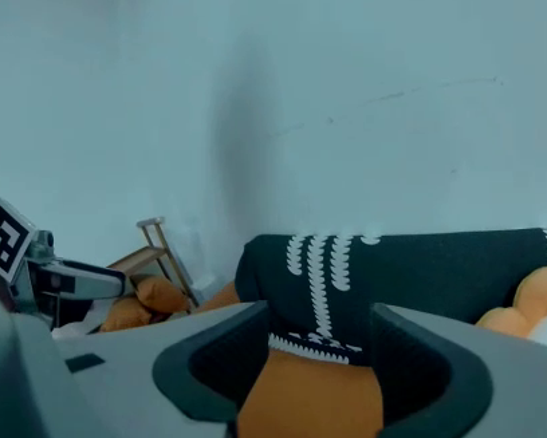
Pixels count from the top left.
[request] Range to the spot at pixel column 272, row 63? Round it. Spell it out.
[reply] Forty-two centimetres.
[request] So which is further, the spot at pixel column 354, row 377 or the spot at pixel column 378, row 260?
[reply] The spot at pixel column 378, row 260.
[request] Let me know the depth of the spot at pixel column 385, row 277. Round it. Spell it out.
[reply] Thirty-seven centimetres.
